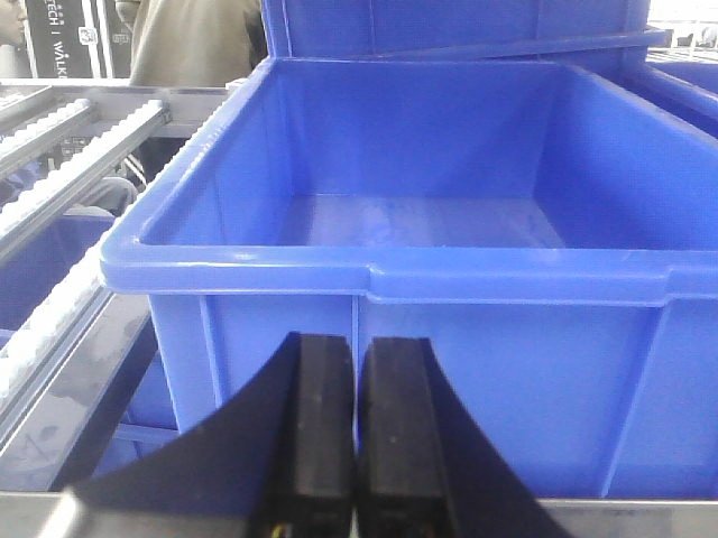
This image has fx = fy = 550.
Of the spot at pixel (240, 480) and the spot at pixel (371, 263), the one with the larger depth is the spot at pixel (371, 263).
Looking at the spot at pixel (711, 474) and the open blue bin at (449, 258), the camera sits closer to the open blue bin at (449, 258).
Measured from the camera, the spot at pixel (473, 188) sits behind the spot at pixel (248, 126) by nine inches.
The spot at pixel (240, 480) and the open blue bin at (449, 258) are seven inches apart.
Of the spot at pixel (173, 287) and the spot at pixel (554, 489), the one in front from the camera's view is the spot at pixel (173, 287).
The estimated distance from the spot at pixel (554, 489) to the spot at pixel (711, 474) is three inches.
